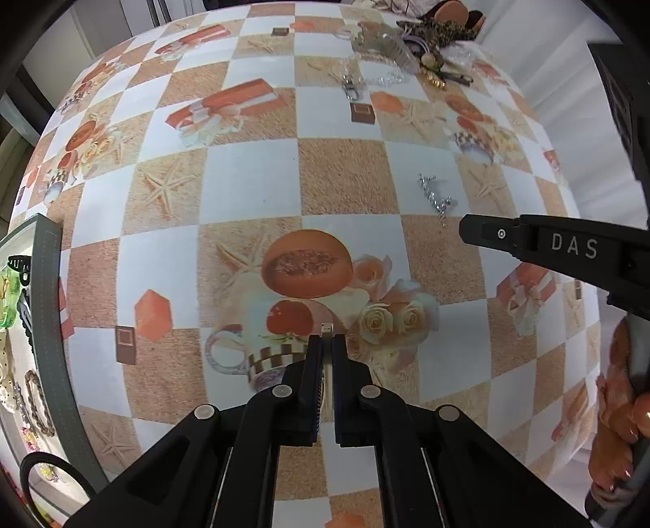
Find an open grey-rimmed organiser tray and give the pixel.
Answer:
(51, 325)

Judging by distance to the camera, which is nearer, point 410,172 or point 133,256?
point 133,256

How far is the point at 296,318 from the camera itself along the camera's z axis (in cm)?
14.4

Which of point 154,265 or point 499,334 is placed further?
point 499,334

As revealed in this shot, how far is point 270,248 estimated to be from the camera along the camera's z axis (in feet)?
0.488

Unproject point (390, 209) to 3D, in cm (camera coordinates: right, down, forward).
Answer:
(4.3, -4.7, 16.5)

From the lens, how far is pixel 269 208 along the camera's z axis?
0.153m

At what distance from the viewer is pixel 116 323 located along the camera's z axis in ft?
0.410

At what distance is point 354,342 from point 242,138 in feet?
0.537

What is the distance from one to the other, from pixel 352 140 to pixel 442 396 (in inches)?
7.83

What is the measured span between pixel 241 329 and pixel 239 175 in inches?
3.99

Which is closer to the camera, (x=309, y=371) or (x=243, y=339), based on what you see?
(x=309, y=371)

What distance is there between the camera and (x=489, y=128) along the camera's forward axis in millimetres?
204

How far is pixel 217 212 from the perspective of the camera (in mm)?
148

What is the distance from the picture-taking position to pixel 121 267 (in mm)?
131

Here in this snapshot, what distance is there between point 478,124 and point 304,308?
0.264m

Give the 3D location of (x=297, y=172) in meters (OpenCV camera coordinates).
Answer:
(-0.021, -0.071, 0.160)

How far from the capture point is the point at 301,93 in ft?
0.568
